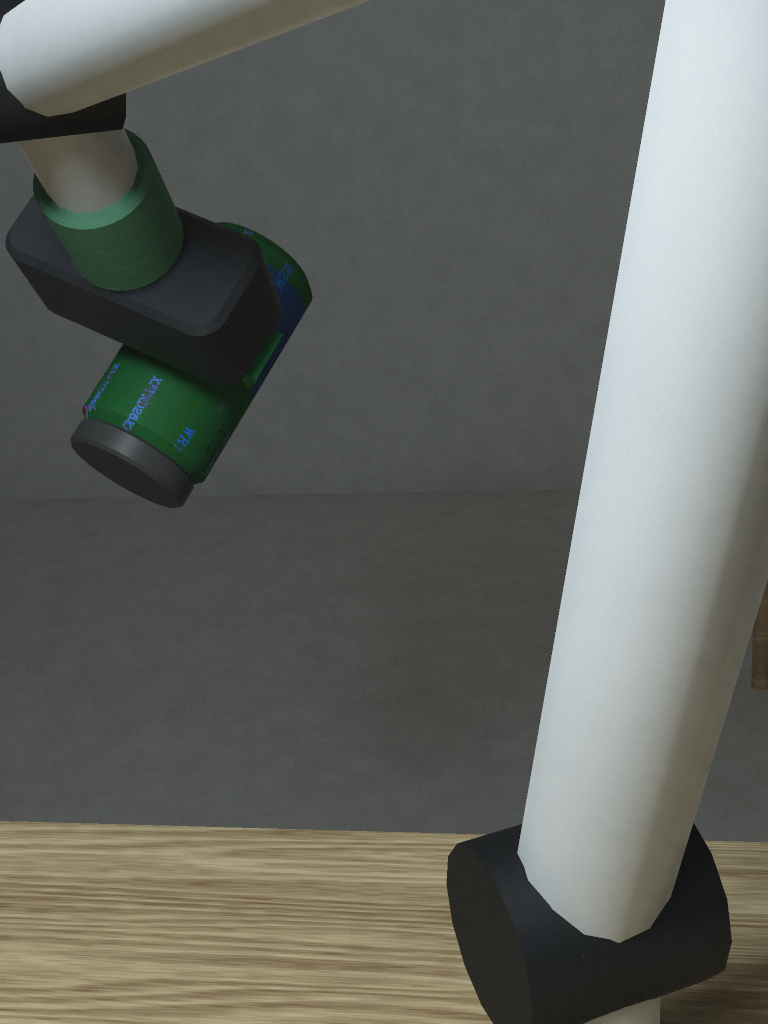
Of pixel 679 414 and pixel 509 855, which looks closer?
pixel 679 414

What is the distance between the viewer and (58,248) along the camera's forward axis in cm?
64.1

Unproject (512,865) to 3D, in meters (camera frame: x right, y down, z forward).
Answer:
(0.034, 0.093, 0.350)

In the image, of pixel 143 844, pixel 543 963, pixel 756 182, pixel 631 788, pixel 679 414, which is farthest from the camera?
pixel 143 844

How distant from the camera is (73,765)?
7.342 ft

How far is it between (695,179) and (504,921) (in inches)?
8.13

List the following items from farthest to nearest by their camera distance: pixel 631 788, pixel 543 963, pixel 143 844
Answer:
pixel 143 844, pixel 543 963, pixel 631 788

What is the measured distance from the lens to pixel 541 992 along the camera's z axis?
0.339m

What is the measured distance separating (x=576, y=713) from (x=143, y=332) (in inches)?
16.02

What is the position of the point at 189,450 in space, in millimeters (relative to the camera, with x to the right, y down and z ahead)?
(-104, -33, 713)

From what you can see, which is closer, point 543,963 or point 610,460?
point 610,460

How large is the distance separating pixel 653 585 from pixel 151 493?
51.0cm

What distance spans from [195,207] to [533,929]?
2.882 metres

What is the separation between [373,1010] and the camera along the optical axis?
1.641 feet

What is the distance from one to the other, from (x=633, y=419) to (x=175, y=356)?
0.440m

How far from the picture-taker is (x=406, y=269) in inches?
120.26

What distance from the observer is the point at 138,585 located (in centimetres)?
288.3

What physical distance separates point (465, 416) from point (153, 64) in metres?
2.786

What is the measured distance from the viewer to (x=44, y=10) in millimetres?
437

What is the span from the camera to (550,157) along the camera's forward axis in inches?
114.72

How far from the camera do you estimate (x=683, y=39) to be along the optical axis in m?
0.207

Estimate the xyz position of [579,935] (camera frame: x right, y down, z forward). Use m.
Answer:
(0.050, 0.109, 0.342)
